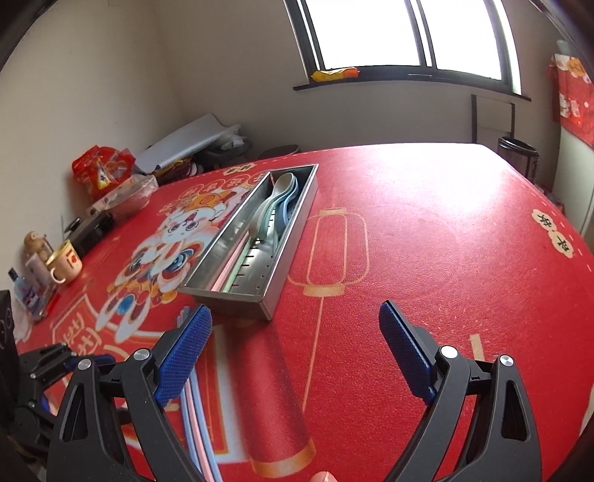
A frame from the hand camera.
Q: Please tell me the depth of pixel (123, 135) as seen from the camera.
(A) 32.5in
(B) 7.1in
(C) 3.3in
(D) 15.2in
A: A
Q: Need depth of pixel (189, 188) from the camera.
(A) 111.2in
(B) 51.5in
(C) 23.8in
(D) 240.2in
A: C
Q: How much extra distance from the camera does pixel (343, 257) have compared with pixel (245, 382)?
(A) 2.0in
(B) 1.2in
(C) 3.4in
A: C
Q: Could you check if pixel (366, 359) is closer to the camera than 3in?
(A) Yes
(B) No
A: B
